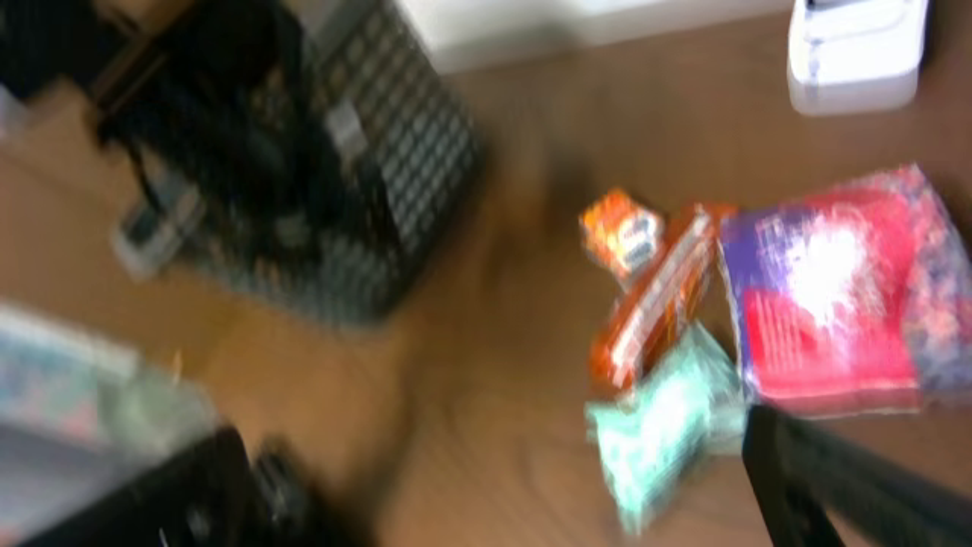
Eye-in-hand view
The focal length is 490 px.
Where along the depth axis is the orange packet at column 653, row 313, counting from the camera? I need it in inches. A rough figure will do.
16 in
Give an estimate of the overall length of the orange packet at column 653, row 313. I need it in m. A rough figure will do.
0.19 m
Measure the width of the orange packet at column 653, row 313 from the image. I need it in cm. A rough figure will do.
5 cm
